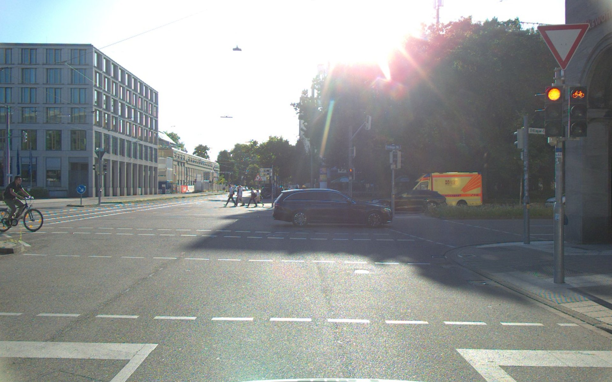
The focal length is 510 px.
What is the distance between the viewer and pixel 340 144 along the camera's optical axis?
48.7 m

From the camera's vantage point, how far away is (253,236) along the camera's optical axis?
16.7 meters

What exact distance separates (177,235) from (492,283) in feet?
33.9

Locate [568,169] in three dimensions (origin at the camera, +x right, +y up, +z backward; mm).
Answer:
(7253, 488, -14513)

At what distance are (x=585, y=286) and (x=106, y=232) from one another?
14115mm

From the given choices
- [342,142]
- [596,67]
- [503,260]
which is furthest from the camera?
[342,142]

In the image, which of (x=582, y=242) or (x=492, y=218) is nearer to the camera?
(x=582, y=242)

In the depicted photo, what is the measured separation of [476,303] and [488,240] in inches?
379

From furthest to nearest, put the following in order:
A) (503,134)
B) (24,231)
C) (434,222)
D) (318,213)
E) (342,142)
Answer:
(342,142) > (503,134) > (434,222) > (318,213) > (24,231)

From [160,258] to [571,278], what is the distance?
811 cm

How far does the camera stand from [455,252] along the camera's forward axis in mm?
13163

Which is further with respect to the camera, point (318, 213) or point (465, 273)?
point (318, 213)

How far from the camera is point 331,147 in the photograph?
1999 inches

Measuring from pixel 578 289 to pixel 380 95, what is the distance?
4746cm

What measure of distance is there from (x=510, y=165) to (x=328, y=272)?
3548cm

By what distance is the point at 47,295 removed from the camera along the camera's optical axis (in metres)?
7.26

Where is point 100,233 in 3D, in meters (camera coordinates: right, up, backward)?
(-6.73, -1.39, -16.45)

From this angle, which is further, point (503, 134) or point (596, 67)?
point (503, 134)

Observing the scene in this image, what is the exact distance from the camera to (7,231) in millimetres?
17156

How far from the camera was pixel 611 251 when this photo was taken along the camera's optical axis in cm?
1163

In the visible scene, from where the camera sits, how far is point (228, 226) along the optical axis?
1994 cm

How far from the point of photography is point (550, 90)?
8502mm

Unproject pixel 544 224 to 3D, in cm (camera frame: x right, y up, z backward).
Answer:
(959, -145, -2113)
